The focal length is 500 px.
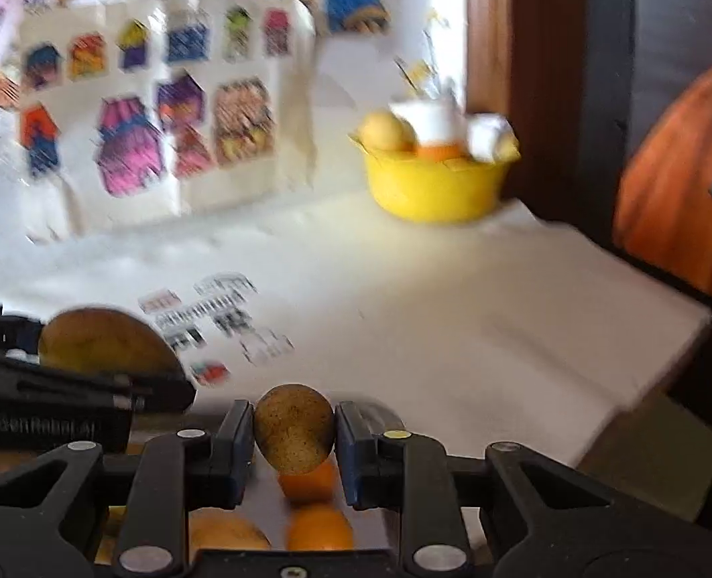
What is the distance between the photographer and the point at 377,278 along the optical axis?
51.6 cm

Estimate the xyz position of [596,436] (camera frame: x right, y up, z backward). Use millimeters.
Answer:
(173, -102, -317)

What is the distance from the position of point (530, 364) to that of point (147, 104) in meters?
0.470

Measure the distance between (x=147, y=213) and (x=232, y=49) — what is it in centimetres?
22.0

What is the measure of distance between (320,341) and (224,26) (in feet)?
1.239

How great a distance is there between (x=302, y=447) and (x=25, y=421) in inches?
3.49

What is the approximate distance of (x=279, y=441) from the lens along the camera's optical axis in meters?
0.127

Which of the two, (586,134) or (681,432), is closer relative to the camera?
(681,432)

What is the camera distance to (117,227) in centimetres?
52.5

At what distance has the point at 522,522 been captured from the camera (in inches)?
2.61

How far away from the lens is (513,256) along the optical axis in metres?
0.562

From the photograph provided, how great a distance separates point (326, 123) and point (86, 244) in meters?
0.350

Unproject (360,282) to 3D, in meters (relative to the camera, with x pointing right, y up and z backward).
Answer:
(0.004, 0.006, -0.508)

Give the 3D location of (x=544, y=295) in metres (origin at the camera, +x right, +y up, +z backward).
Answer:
(0.194, -0.006, -0.489)

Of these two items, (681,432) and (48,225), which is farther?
(681,432)

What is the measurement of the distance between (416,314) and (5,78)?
0.482 meters

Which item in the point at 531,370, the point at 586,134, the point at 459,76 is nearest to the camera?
the point at 531,370

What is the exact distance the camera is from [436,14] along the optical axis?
0.657 meters

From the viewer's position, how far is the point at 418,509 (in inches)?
2.78

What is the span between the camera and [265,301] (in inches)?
18.84

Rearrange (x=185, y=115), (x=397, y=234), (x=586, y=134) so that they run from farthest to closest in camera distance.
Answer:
(x=586, y=134) > (x=397, y=234) > (x=185, y=115)

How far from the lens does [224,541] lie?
19.7 centimetres

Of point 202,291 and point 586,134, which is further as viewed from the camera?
point 586,134
